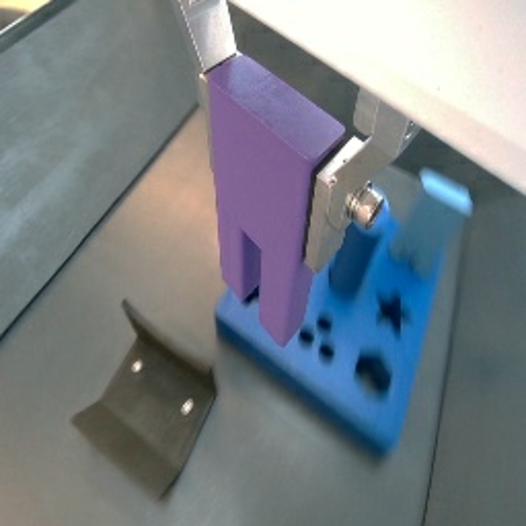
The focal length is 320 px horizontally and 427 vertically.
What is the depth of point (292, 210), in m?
0.123
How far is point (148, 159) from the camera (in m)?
0.555
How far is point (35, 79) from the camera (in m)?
0.453
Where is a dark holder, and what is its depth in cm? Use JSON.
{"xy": [151, 416], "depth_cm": 37.5}
